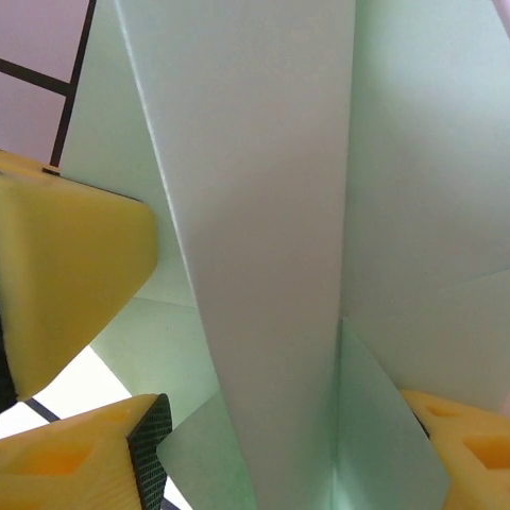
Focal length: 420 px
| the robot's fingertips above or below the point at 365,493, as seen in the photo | Above. |
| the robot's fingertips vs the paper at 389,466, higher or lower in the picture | Higher. |
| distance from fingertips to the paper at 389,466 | 1 inch. |
